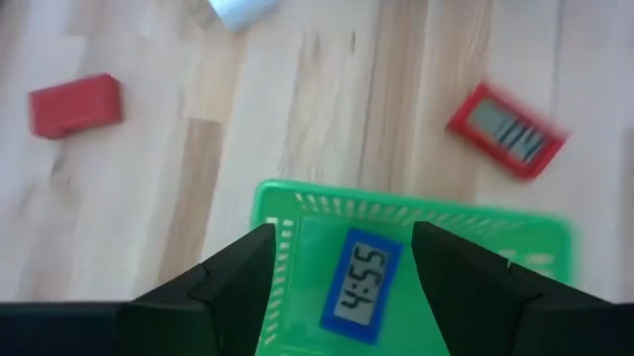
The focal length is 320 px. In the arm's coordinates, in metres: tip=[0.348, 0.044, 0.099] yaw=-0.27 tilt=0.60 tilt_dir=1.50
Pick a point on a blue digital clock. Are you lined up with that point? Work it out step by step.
Blue digital clock: at (362, 287)
Where the gripper would land, going straight down: (356, 246)
Offset right in the image ≈ 0.003 m
Offset up in the image ≈ -0.026 m
Image right, in the arm's axes = (cos(yaw), sin(yaw)) = (cos(-0.27), sin(-0.27)) = (0.964, -0.267)
Image up, in the arm's axes = (-sin(yaw), cos(yaw)) = (0.267, 0.964)
Move = offset right × image right + offset up × image up = 0.003 × (0.964, -0.267) + (-0.026) × (0.267, 0.964) = (-0.004, -0.026) m
Target = tip + move = (0.348, 0.044) + (-0.004, -0.026) = (0.344, 0.018) m
Length of the move = √((-0.004)² + (-0.026)²) = 0.026 m
Lined up (within 0.02 m)? 0.026 ≥ 0.02, so no
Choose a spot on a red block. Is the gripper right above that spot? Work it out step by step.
Red block: at (73, 104)
Where the gripper would land, going straight down: (356, 246)
Offset right in the image ≈ -0.207 m
Offset up in the image ≈ 0.104 m
Image right, in the arm's axes = (cos(yaw), sin(yaw)) = (cos(-0.27), sin(-0.27)) = (0.964, -0.267)
Image up, in the arm's axes = (-sin(yaw), cos(yaw)) = (0.267, 0.964)
Move = offset right × image right + offset up × image up = -0.207 × (0.964, -0.267) + 0.104 × (0.267, 0.964) = (-0.172, 0.156) m
Target = tip + move = (0.348, 0.044) + (-0.172, 0.156) = (0.176, 0.200) m
Length of the move = √((-0.172)² + 0.156²) = 0.232 m
Lined up (within 0.02 m)? 0.232 ≥ 0.02, so no
